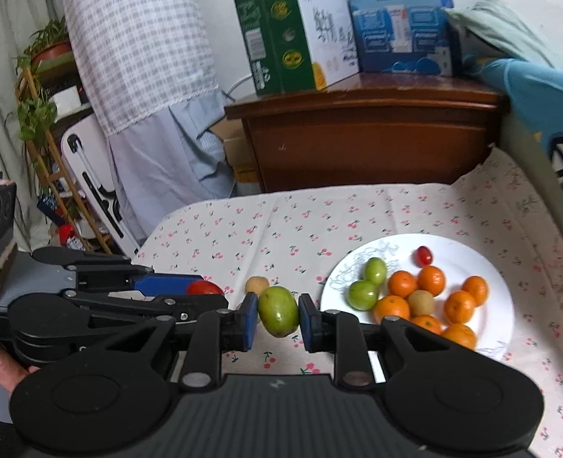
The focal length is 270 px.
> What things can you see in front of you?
Fruit, a plate, a patterned tablecloth, boxes, plants, checked fabric
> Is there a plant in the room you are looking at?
Yes, there is a leafy green plant at the left.
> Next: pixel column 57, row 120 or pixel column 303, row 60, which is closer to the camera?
Pixel column 303, row 60
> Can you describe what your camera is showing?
A black gripper is at a table with a floral cloth, where a white plate holds assorted small round produce, with boxes and hanging fabric in the background.
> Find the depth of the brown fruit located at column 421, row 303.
~222 mm
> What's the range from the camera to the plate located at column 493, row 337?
~180 mm
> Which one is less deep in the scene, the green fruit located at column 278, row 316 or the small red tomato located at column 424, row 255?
The green fruit
